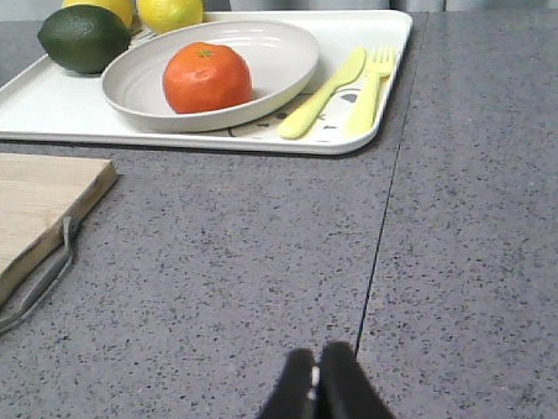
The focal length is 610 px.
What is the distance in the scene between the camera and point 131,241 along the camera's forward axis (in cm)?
41.8

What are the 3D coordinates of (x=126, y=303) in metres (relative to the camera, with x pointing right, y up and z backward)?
(-0.091, -0.056, -0.371)

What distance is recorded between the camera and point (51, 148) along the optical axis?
0.54m

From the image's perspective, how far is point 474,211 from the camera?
1.286ft

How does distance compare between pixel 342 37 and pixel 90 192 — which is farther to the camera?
pixel 342 37

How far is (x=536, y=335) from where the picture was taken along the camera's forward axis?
30.7 cm

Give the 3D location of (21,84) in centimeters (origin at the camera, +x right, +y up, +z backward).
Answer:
(-25.7, 12.4, -63.4)

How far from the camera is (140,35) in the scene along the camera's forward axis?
2.310ft

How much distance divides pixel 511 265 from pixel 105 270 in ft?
0.83

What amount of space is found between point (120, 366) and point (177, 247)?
0.316 ft

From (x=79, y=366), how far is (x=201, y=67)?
254 millimetres

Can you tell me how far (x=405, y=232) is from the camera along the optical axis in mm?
385

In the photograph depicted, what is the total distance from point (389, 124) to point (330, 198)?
10.7 centimetres

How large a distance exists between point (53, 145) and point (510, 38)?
438 mm

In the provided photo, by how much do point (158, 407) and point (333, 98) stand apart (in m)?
0.32

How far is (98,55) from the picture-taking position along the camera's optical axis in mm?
618

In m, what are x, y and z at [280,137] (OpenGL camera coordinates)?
(0.002, 0.058, -0.495)

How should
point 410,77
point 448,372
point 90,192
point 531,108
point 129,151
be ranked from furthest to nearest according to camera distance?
point 410,77, point 129,151, point 531,108, point 90,192, point 448,372

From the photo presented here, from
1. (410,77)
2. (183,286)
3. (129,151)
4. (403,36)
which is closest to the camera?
(183,286)

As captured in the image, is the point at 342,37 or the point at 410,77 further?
the point at 342,37

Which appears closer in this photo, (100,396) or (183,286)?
(100,396)

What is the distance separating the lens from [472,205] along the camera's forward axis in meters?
0.40

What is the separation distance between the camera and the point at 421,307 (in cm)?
33.4
